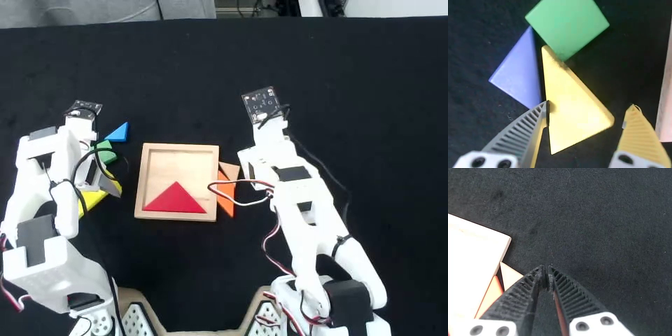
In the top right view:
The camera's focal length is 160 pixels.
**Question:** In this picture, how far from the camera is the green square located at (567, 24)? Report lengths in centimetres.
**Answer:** It's roughly 9.4 cm from the lens.

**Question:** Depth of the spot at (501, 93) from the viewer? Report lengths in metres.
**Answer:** 0.120 m, roughly.

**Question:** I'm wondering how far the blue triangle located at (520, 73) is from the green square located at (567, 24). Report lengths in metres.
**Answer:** Best guess: 0.044 m.

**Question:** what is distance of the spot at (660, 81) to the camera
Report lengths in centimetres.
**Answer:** Roughly 11.6 cm from the viewpoint.

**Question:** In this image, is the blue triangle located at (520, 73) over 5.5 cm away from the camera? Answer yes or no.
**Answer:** Yes.

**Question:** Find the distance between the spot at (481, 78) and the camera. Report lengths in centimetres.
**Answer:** Around 11.5 cm.

